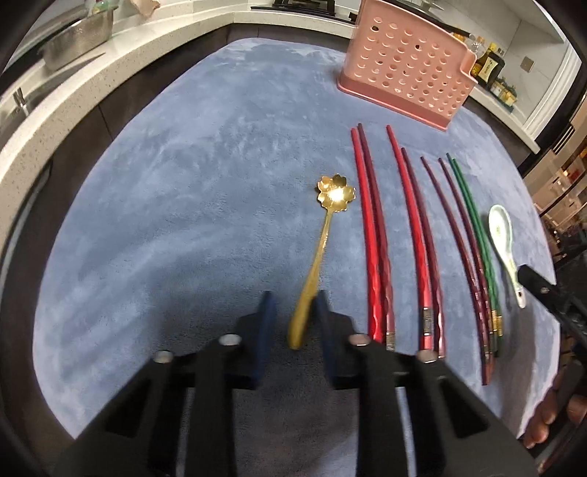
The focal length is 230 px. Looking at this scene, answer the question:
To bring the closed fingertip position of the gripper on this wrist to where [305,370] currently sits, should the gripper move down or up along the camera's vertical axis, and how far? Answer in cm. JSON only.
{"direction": "down", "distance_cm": 3.8}

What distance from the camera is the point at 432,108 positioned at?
23.7 centimetres

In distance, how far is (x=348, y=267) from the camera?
141 mm

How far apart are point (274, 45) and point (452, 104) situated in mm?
342

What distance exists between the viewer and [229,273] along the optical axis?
0.128 meters

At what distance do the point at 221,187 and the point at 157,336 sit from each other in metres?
0.108

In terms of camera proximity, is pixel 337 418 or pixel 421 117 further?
pixel 421 117

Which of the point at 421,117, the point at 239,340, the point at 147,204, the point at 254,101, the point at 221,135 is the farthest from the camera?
the point at 421,117

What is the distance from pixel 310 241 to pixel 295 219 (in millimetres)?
18

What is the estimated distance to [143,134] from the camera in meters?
0.170

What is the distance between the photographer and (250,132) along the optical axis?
0.184 metres

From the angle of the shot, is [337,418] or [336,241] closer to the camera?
[337,418]

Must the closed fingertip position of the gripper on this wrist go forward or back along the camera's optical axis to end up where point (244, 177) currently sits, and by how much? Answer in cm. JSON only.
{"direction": "forward", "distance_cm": 3.0}

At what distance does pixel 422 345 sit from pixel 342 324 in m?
0.080

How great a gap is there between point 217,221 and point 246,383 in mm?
104

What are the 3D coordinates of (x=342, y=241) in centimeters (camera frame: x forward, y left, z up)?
(14.9, -3.2, -0.2)

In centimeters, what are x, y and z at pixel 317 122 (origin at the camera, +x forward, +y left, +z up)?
(20.5, -2.3, 11.6)

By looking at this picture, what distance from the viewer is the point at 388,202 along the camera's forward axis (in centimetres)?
17.2

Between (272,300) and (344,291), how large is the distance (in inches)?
1.84

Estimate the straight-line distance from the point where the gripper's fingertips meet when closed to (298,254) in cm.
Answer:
2.7

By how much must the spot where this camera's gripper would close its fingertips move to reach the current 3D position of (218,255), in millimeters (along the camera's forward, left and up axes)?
(1, 46, 24)

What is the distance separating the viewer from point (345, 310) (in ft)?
0.421

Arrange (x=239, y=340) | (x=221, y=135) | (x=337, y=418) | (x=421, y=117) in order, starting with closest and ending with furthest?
1. (x=239, y=340)
2. (x=337, y=418)
3. (x=221, y=135)
4. (x=421, y=117)

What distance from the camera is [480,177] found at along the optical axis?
23.2cm

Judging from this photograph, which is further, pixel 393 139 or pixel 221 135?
pixel 393 139

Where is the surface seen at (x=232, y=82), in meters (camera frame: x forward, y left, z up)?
(0.226, 0.078, 0.196)

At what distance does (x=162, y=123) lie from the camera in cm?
17.9
